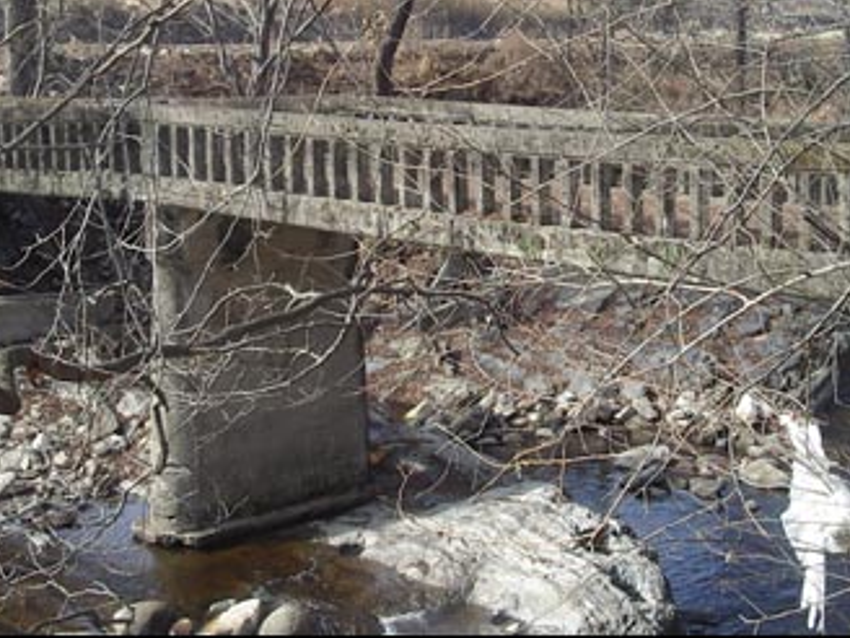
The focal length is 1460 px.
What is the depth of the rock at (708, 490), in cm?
1435.9
